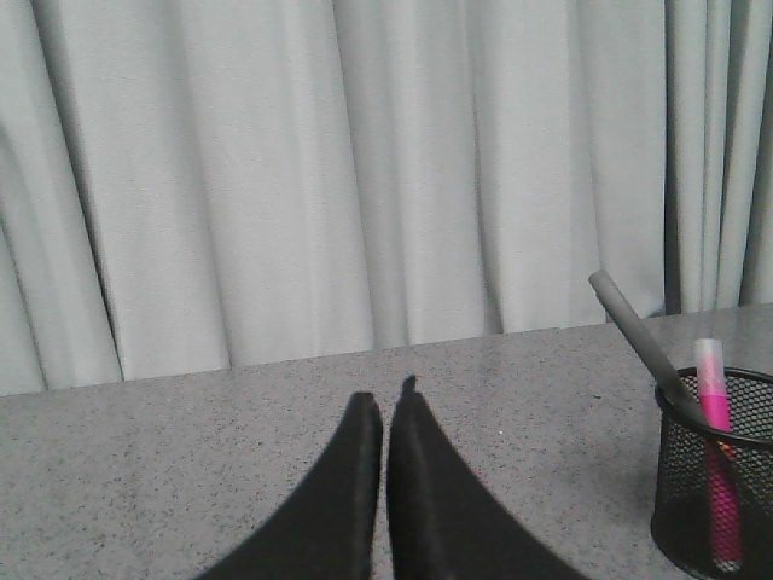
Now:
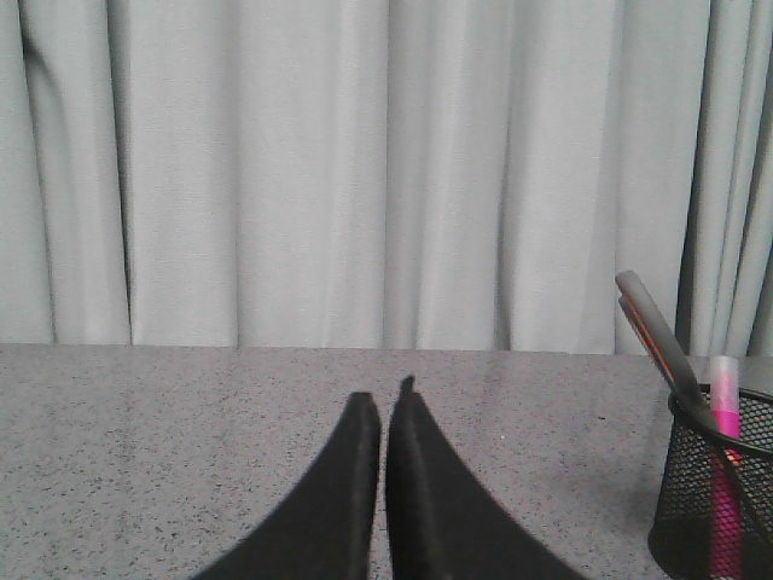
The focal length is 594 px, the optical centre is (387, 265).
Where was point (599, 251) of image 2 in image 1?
[580, 225]
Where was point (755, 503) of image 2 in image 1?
[753, 488]
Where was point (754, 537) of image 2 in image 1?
[752, 521]
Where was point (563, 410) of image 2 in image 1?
[559, 393]
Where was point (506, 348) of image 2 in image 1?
[499, 331]
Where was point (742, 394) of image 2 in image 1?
[728, 374]
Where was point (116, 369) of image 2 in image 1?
[110, 410]
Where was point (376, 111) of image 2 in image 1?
[336, 116]
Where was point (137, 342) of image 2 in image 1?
[128, 378]
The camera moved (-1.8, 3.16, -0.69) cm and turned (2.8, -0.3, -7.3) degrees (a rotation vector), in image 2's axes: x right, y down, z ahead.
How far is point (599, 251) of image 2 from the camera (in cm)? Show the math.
In image 1: (580, 225)
Lens distortion: small
Corrected for the turn = (580, 225) rotated by (-2.8, 0.3, 7.3) degrees = (585, 279)
Shift in y = 279 − 251 = 28 px
Pixels from centre = 279 − 265 = 14 px
Depth = (focal length × move down − pixels from centre × move ahead) ÷ shift = (594 × 3.16 − 14 × (-0.69)) ÷ 28 = (1877.04 − (-9.66)) ÷ 28 = 1886.7 ÷ 28 = 67.4 cm
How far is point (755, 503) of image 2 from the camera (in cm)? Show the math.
In image 1: (753, 488)
Lens distortion: small
Corrected for the turn = (753, 488) rotated by (-2.8, 0.3, 7.3) degrees = (731, 569)
Shift in y = 569 − 503 = 66 px
Pixels from centre = 569 − 265 = 304 px
Depth = (focal length × move down − pixels from centre × move ahead) ÷ shift = (594 × 3.16 − 304 × (-0.69)) ÷ 66 = (1877.04 − (-209.76)) ÷ 66 = 2086.8 ÷ 66 = 31.6 cm
